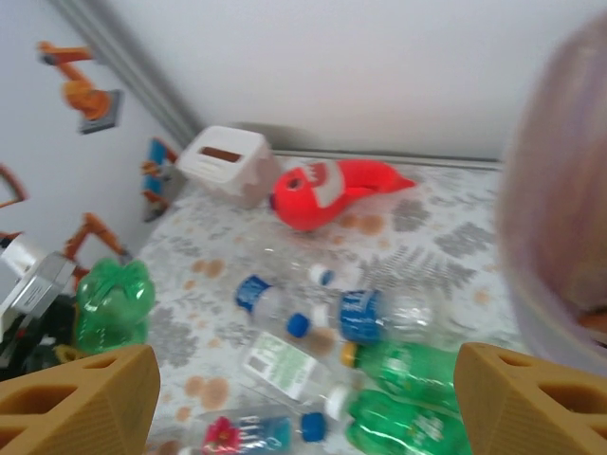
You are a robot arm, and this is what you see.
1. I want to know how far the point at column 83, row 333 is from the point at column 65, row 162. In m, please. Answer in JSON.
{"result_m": 0.531}
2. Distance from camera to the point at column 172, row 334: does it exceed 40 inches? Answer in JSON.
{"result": false}
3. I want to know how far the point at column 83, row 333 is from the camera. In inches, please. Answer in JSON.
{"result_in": 13.0}
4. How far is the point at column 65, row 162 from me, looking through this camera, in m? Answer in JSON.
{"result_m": 0.730}
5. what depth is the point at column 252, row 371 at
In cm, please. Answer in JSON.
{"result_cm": 48.1}
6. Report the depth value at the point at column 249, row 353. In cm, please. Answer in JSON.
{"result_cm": 49.6}
